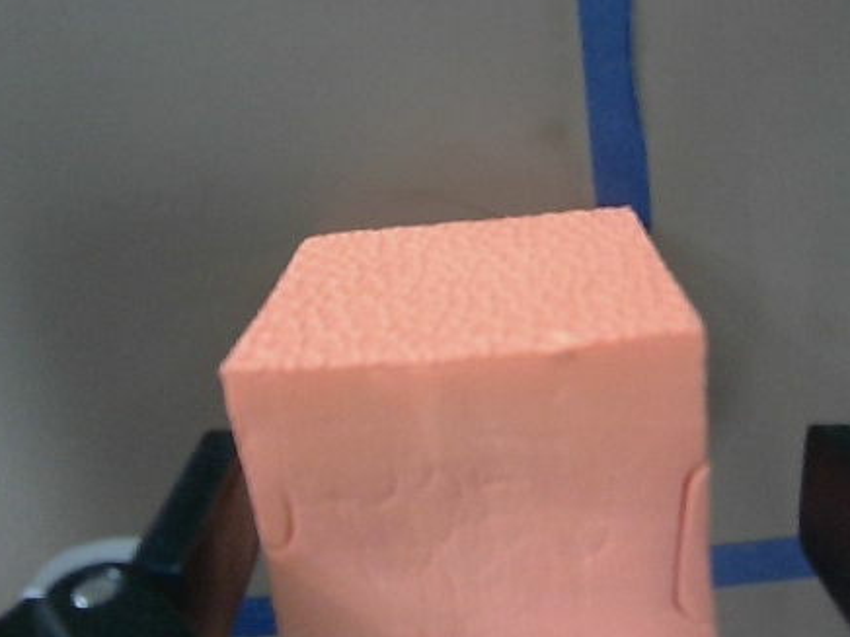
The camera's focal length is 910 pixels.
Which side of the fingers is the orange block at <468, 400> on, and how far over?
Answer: left: 0.4 in
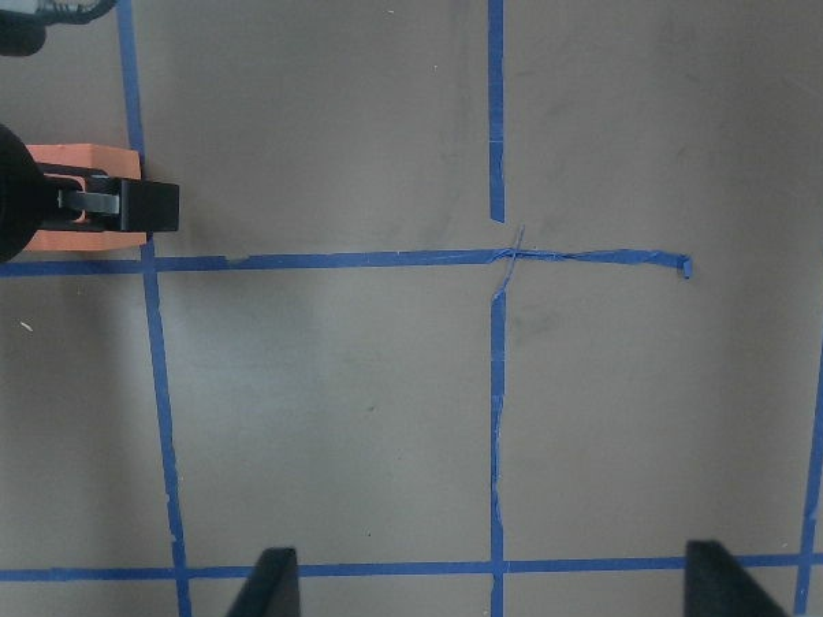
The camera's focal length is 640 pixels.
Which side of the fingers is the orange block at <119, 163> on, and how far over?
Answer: left: 8.6 in
